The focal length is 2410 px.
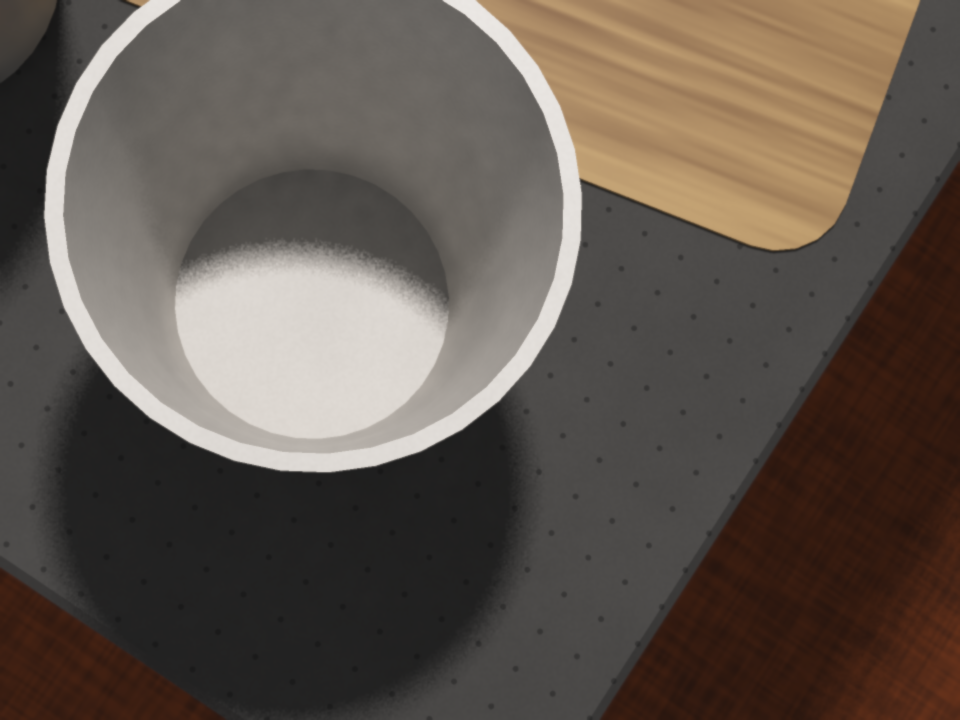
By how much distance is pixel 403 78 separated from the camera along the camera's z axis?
43.9cm

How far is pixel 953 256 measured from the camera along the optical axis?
1.415 meters

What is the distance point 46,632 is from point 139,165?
0.946 metres

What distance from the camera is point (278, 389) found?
48.7cm

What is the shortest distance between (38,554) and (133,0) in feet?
0.380

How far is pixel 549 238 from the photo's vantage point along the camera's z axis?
0.407 m

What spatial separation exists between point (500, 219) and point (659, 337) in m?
0.069

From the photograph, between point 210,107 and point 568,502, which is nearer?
point 210,107

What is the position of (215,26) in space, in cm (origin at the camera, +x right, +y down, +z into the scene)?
(-4.5, -5.7, 41.5)

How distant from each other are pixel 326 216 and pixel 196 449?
54 millimetres

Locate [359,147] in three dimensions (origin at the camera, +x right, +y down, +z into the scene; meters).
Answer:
(-0.024, -0.042, 0.479)

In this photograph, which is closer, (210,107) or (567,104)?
(210,107)

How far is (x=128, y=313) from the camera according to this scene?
0.433m

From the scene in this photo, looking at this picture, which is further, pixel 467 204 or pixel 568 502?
pixel 568 502

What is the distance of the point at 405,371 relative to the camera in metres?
0.490

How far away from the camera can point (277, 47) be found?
0.433 meters

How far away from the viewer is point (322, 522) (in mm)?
488

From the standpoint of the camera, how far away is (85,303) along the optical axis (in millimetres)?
393

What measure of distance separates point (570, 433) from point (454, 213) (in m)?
0.055

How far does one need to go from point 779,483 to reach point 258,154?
3.086 feet

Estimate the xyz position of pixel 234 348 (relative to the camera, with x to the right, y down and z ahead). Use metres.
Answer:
(-0.050, -0.002, 0.488)
